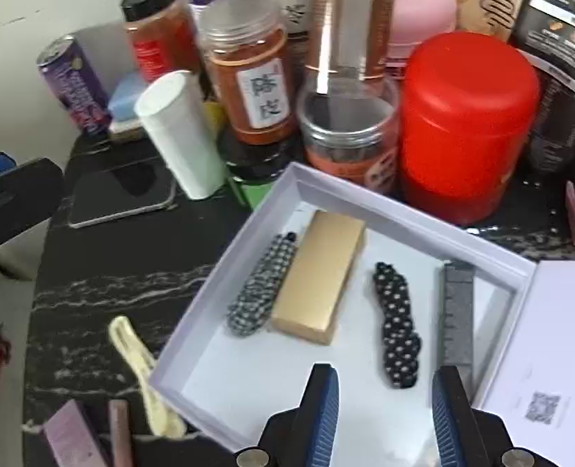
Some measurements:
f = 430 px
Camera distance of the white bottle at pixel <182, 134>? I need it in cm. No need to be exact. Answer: 37 centimetres
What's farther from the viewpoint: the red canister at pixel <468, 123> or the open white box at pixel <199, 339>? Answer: the open white box
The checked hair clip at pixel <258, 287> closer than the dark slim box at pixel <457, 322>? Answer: no
